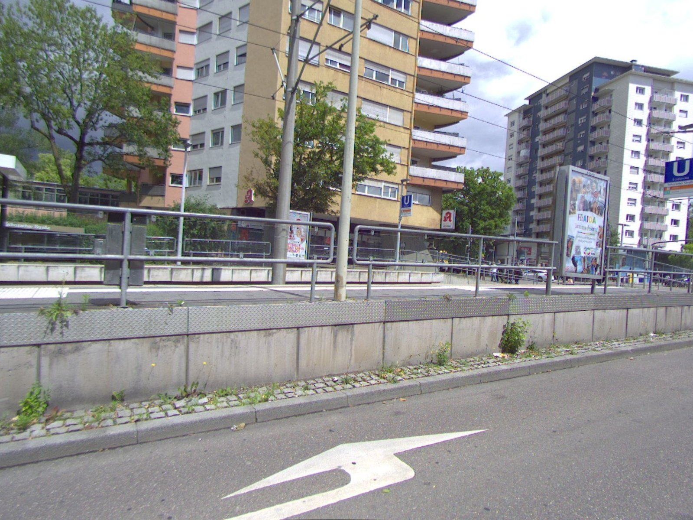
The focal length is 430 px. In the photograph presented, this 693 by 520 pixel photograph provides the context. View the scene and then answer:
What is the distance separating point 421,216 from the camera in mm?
34661

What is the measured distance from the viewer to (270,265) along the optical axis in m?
10.4

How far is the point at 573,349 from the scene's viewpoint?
6.92 m

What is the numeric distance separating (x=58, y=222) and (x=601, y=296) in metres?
23.0

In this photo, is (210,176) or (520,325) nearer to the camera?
(520,325)

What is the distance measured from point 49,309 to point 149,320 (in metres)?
0.79

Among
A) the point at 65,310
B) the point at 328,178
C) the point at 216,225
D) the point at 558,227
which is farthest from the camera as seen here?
the point at 328,178

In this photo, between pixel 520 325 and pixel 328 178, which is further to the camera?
pixel 328 178

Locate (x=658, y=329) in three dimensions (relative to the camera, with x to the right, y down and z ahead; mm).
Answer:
(6655, 1422, 9275)

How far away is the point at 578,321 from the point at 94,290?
7.69 meters

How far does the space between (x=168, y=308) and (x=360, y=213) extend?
28121mm

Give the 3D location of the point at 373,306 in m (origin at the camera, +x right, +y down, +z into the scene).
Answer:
(0.33, 0.55, 5.28)

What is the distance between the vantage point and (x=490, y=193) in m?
45.4

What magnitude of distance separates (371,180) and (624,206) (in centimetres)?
6689

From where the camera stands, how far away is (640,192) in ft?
258

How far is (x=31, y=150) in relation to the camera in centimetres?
3004

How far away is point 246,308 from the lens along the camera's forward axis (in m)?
4.42

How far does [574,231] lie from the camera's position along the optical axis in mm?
7687

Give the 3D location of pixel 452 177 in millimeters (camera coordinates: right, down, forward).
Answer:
(8521, -6355, 34631)

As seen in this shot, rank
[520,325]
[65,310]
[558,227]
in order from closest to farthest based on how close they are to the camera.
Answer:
[65,310] → [520,325] → [558,227]

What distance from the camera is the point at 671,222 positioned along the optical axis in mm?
80688

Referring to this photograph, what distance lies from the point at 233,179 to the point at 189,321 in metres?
27.6

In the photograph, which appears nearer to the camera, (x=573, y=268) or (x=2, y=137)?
(x=573, y=268)
